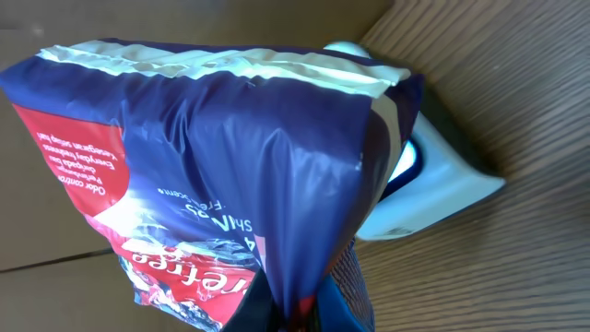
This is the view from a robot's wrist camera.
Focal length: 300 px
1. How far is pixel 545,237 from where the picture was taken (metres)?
0.168 m
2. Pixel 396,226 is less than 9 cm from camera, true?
no
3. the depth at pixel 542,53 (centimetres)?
16.5 cm
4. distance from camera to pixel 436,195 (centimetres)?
16.6 cm
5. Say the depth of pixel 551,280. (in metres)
0.167 m
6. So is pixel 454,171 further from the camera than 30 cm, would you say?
no
